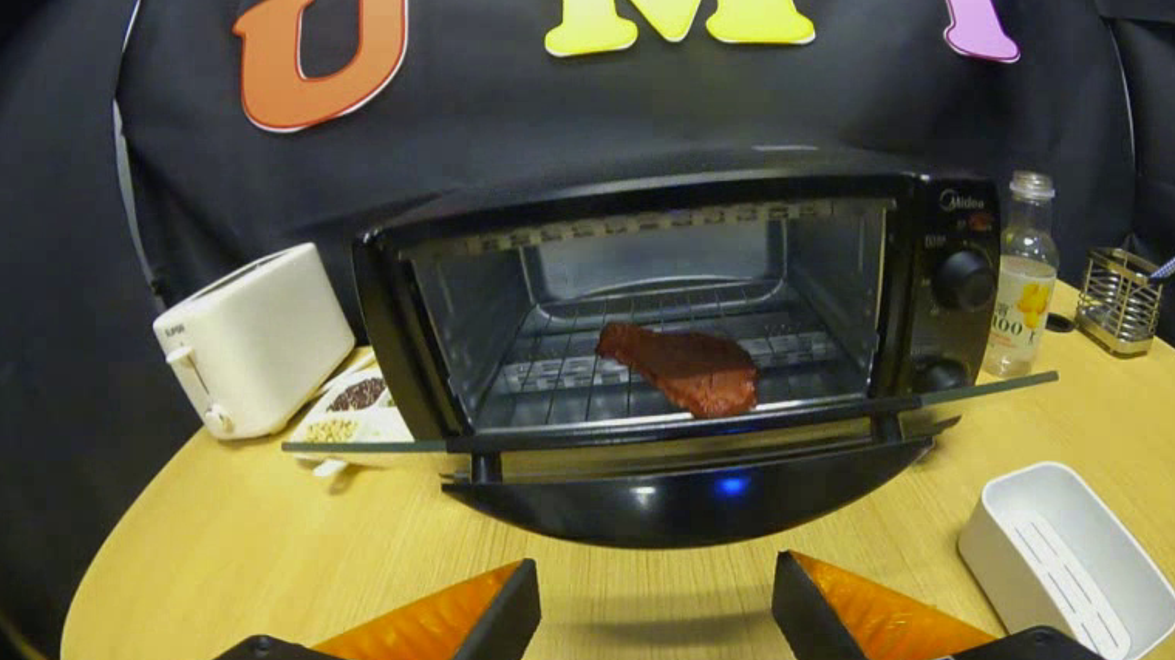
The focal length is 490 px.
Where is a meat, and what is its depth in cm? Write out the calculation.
Pixel: (696, 367)
Endpoints: (622, 364), (754, 383)
Span in pixels = sqrt((754 - 622)^2 + (383 - 364)^2) = 133 px
Physical span: about 8.4 cm
Distance from the camera = focal length * physical span / span in pixels = 490 * 8.4 / 133 = 30.9 cm
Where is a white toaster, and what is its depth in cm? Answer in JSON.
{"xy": [255, 339], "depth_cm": 34.2}
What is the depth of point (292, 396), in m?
0.387
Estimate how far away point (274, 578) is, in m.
0.216
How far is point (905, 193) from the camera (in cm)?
20.2
